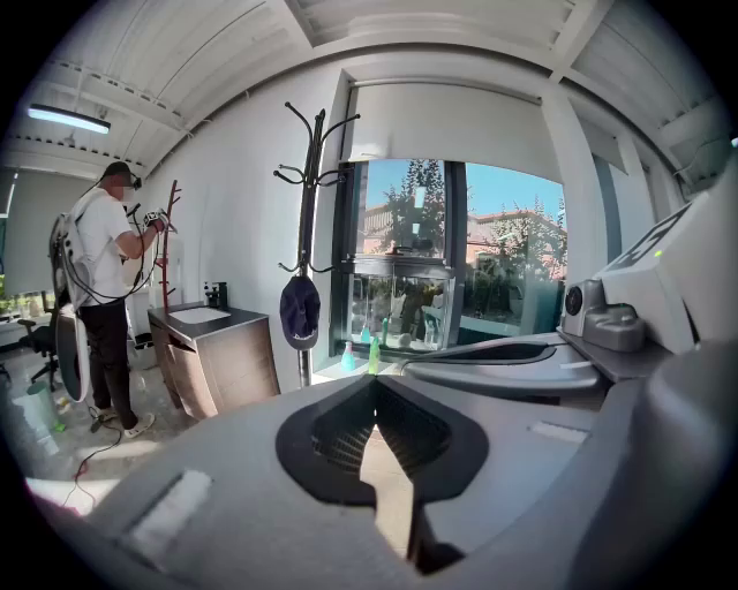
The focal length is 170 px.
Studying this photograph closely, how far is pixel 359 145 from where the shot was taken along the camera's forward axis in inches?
36.13

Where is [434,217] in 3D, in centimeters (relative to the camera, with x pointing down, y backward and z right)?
(-47.0, -98.8, 39.0)

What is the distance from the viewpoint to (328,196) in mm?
921

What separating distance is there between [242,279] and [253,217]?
39.6 cm

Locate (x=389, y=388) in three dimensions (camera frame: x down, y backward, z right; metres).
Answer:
(0.055, -0.093, 0.011)

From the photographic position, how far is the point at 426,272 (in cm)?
101.0

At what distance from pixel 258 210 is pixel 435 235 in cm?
108.9

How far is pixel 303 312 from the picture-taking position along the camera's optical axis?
1.598 feet

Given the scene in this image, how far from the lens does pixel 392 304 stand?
1.166 meters

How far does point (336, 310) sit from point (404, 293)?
1.542ft

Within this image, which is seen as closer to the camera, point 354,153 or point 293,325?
point 293,325

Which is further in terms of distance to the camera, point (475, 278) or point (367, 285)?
point (367, 285)

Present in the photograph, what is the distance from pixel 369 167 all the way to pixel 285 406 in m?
1.319

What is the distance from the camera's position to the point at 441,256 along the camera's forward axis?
1005 mm

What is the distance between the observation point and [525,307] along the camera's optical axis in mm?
896

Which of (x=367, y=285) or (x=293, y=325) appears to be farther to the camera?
(x=367, y=285)

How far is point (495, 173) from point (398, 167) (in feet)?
2.045

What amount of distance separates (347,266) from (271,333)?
630 mm

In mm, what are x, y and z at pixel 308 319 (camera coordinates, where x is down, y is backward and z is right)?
(84, -528, -197)

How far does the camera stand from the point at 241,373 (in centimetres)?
72.9

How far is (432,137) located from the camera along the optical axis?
2.680ft
